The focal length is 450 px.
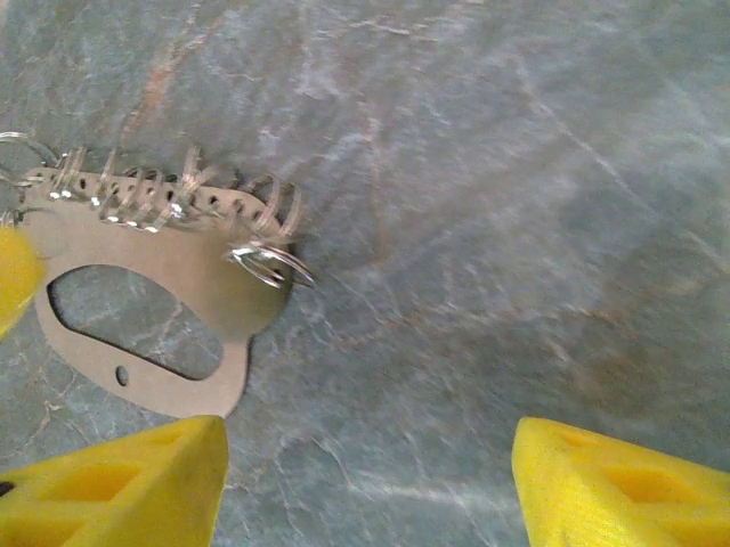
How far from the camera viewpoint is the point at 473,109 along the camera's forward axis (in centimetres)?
9.9

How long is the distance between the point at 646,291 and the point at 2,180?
0.832 ft

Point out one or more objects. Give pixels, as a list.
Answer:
- keyring [241,313]

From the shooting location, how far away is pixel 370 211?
0.373ft

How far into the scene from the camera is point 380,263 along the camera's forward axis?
11.3cm

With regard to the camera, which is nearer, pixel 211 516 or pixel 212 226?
pixel 211 516

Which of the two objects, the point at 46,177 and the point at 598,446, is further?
the point at 46,177

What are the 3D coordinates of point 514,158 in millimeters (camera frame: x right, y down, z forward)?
(31, -24, 96)

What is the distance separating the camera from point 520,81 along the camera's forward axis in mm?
94

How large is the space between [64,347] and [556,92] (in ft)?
0.675

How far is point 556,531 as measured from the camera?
0.074 m

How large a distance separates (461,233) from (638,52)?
1.90 inches

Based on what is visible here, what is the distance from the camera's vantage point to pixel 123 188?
15.8cm

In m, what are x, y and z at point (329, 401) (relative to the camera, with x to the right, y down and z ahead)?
(-0.011, 0.037, 0.124)

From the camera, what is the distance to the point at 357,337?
0.118m

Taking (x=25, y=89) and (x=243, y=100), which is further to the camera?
(x=25, y=89)

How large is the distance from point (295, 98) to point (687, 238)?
98mm

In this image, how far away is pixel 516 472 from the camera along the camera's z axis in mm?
93
